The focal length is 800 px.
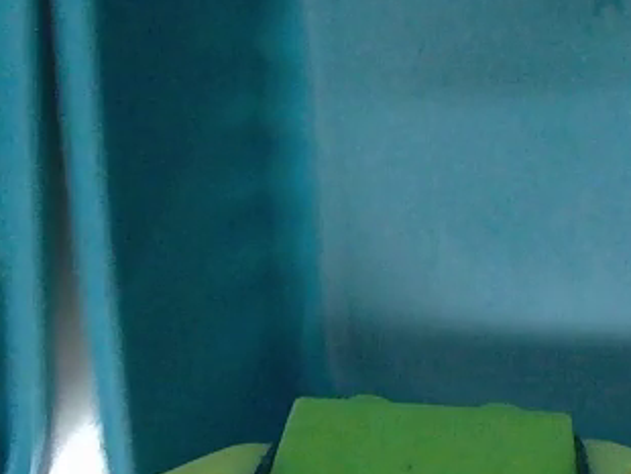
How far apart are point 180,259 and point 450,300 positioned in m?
0.064

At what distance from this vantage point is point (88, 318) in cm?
12.8

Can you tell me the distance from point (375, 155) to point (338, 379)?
53 mm

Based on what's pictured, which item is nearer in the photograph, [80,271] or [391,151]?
[80,271]

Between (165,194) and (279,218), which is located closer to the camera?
(165,194)

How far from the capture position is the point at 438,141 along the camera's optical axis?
0.170 metres

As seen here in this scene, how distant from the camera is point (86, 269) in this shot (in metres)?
0.126

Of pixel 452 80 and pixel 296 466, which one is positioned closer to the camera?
pixel 296 466

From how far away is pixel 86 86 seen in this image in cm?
12.1

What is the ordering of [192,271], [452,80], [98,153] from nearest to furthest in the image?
[98,153] < [192,271] < [452,80]

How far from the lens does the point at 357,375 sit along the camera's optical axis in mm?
186

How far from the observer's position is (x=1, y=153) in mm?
203

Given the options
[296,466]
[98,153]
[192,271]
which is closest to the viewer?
[296,466]

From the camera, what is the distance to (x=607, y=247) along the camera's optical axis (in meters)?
0.163

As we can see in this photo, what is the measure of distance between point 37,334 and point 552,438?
8.4 centimetres

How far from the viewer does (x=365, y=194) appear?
17.7 centimetres

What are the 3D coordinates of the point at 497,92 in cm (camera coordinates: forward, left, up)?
(16.4, -3.8, 3.1)

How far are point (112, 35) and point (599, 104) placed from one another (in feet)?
0.314

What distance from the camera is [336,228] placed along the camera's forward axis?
0.180 metres

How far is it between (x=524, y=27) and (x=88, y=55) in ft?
0.287

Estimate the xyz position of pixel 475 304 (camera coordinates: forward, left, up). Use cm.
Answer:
(17.4, -3.5, -1.5)

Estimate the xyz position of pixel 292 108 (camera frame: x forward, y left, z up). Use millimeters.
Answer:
(173, 5, 28)

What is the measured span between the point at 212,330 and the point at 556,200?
75mm
